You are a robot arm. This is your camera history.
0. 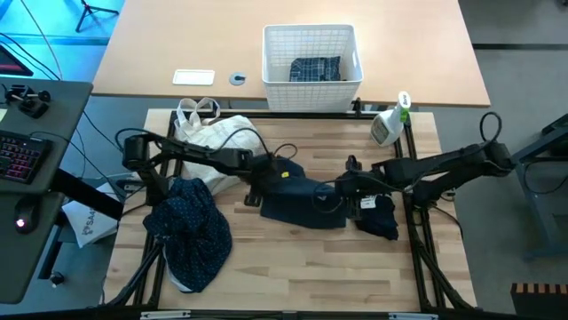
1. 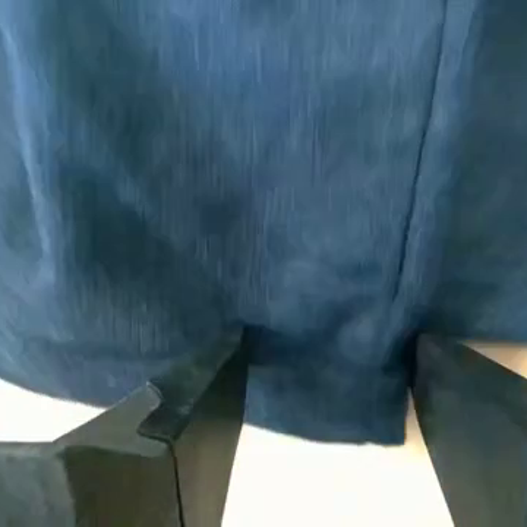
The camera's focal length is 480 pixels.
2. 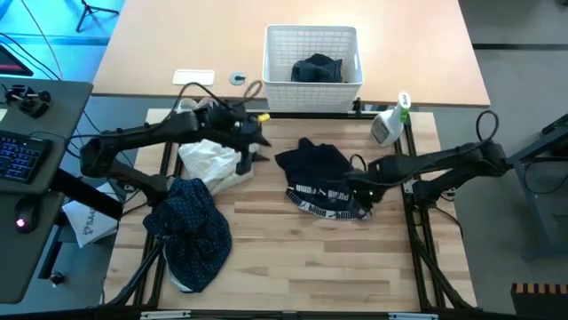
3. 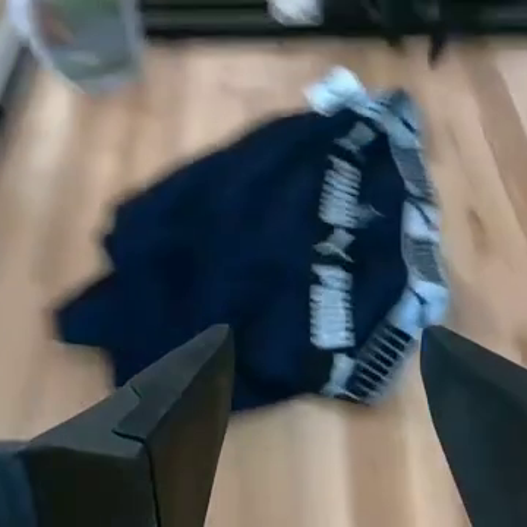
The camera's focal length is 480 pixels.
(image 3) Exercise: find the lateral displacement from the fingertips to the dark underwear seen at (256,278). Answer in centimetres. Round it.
Left by 4cm
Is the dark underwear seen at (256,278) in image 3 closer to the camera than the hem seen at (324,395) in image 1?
No
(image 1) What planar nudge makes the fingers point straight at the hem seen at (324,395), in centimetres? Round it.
Left by 0cm / down by 1cm
